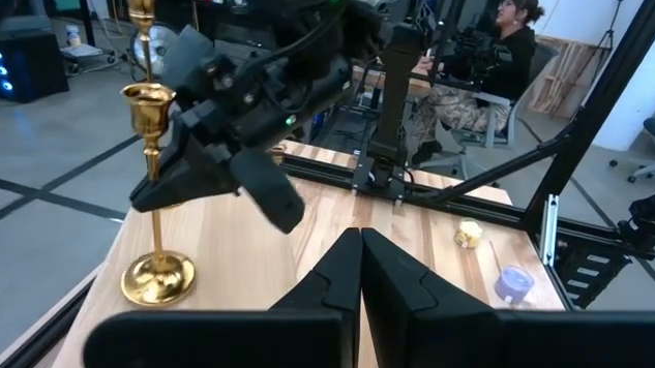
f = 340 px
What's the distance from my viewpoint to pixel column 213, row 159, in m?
Roughly 0.25m.
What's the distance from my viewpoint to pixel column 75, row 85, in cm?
It's 313cm away.
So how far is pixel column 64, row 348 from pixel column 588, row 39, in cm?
Looks like 555cm.
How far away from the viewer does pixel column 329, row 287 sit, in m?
About 0.07m.
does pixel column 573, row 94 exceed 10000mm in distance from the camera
nope
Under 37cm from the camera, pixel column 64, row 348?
yep
